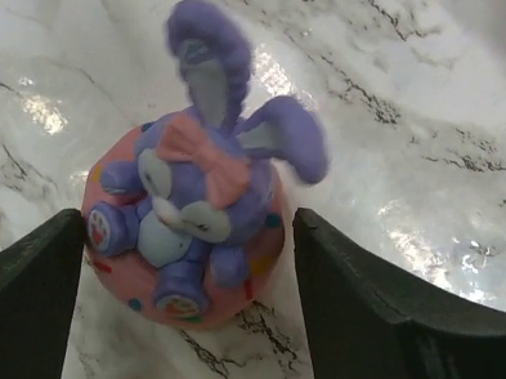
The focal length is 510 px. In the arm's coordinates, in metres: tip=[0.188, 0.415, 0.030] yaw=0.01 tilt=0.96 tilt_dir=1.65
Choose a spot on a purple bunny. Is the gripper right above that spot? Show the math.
Purple bunny: at (200, 173)
Spot straight below the gripper: (187, 222)
Gap right in the picture ≈ 0.008 m
Gap up in the picture ≈ 0.013 m
Picture right, in the arm's axes = (cos(yaw), sin(yaw)) = (cos(0.01), sin(0.01)) = (1.000, 0.010)
Picture up, in the arm's axes = (-sin(yaw), cos(yaw)) = (-0.010, 1.000)
Move = gap right × picture right + gap up × picture up = 0.008 × (1.000, 0.010) + 0.013 × (-0.010, 1.000) = (0.008, 0.013) m
Target = tip + move = (0.188, 0.415) + (0.008, 0.013) = (0.196, 0.428) m
Distance to move = √(0.008² + 0.013²) = 0.015 m
Lined up (within 0.02 m)? 0.015 < 0.02, so yes
